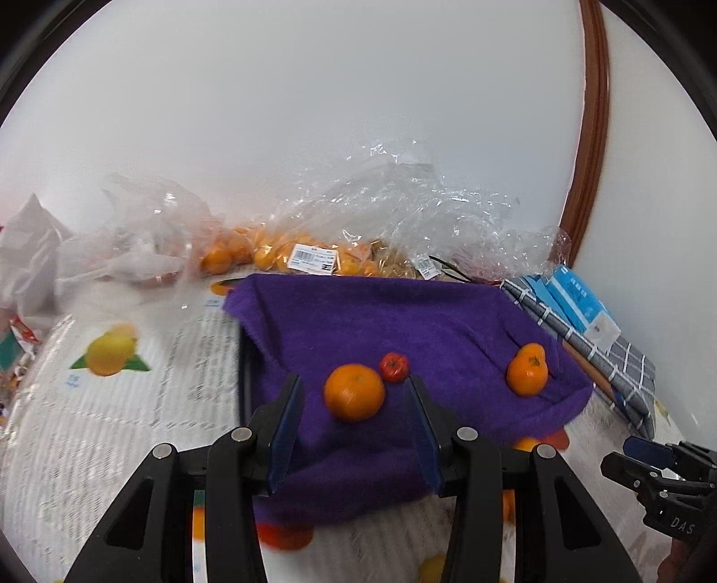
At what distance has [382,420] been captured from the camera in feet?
0.601

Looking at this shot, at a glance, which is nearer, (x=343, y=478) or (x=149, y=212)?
(x=343, y=478)

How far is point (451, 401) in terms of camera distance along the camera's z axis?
210mm

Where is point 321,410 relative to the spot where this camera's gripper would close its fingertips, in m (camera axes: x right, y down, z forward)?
(-0.022, 0.033, 0.049)

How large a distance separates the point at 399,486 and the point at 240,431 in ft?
0.306

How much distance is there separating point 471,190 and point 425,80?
0.742 ft

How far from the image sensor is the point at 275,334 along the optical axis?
0.761ft

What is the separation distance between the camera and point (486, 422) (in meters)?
0.195

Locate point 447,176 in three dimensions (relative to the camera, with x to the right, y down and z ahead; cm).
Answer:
(16.6, -24.3, 43.2)

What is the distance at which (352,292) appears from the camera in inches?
11.50

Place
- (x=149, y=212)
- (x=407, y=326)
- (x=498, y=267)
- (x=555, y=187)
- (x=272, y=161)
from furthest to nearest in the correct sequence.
(x=555, y=187), (x=498, y=267), (x=272, y=161), (x=407, y=326), (x=149, y=212)

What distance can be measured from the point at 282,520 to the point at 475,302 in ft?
1.074

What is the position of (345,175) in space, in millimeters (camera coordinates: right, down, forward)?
(-13, -207, 383)

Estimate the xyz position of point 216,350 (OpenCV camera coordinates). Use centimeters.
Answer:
(-11.8, 3.3, 21.3)

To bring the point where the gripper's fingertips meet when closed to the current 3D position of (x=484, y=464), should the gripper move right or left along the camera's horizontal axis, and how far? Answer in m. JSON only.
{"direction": "right", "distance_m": 0.035}

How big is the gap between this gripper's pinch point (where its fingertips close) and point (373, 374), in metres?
0.056

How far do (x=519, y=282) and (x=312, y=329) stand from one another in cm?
29.9

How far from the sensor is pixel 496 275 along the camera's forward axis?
1.333 feet

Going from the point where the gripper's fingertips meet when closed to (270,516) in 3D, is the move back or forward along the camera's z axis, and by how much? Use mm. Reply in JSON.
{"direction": "back", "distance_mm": 26}

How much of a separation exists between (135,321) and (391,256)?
329 mm

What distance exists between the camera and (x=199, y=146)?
0.306 meters

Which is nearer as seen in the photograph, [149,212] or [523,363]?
[149,212]

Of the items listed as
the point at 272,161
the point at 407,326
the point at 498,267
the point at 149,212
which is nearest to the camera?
the point at 149,212

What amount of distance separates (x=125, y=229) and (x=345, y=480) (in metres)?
0.274

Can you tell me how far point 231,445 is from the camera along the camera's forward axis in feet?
0.222

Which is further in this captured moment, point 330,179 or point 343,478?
point 330,179

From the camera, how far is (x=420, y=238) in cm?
40.4
